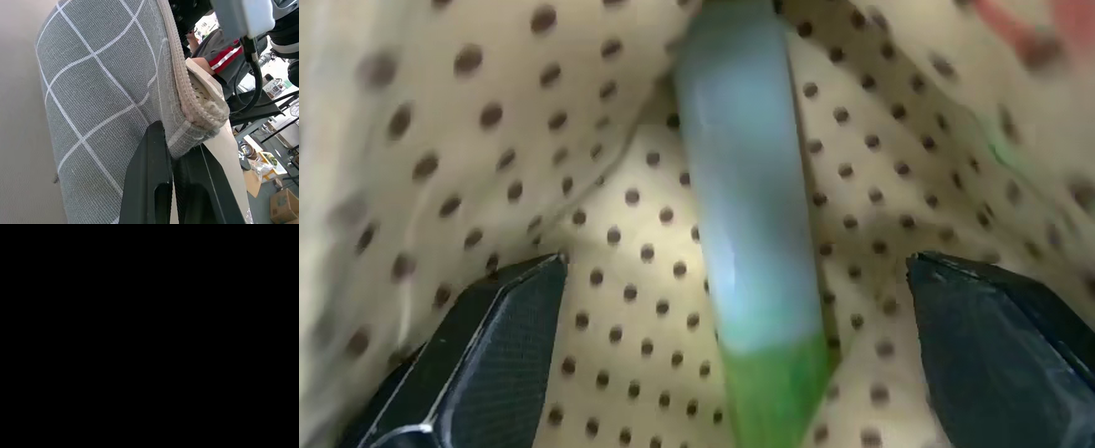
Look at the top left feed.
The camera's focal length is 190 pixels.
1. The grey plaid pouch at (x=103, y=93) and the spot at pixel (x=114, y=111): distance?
13mm.
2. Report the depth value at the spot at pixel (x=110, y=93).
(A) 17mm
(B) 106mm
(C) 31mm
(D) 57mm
(B)
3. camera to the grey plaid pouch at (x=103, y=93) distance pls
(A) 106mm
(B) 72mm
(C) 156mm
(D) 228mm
(A)
